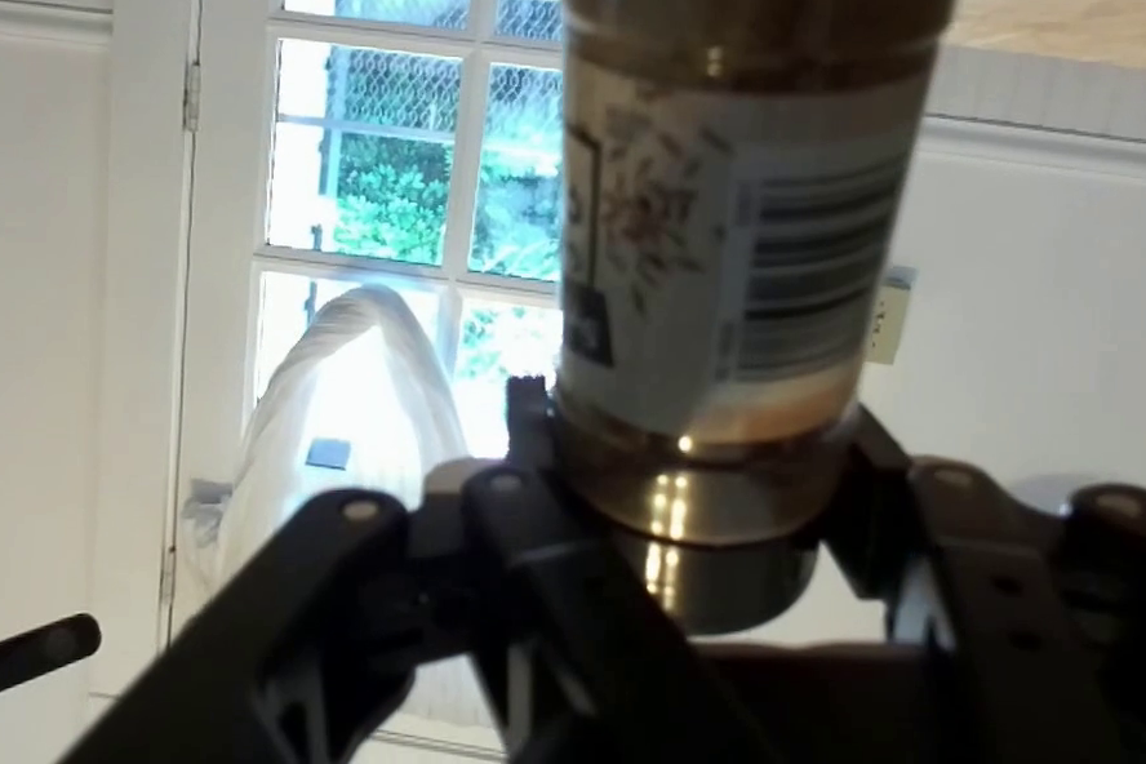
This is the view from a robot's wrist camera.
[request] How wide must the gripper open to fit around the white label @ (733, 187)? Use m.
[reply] About 0.037 metres.
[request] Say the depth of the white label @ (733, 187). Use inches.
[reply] About 3.9 inches.
